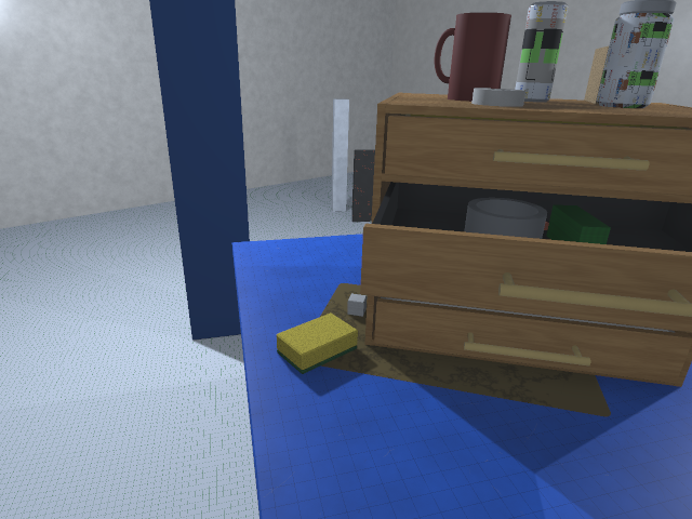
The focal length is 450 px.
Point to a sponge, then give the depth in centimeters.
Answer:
(316, 342), 63.3 centimeters

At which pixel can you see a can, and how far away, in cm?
(541, 49), 65.1 cm

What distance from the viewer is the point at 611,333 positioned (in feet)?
1.950

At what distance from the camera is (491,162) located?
541mm

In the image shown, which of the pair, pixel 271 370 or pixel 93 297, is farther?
pixel 93 297

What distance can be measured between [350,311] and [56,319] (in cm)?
178.3

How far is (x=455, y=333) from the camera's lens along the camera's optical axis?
63.9 cm

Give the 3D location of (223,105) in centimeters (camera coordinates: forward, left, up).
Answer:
(154.4, 42.4, 53.2)

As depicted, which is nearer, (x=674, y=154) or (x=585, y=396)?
(x=674, y=154)

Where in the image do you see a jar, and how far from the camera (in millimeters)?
[636, 53], 580 millimeters

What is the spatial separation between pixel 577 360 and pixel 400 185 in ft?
1.159

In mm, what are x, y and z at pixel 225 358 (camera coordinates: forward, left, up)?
(1757, 474, -389)

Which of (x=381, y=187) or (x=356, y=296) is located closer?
(x=381, y=187)

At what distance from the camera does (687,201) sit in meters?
0.527

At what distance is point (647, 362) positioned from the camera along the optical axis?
60.0 cm

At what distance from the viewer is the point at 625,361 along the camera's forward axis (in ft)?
1.988

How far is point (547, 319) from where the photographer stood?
2.003 feet

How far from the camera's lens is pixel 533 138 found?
0.522 meters

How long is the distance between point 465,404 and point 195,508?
0.925 meters

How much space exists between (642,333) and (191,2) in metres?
1.500
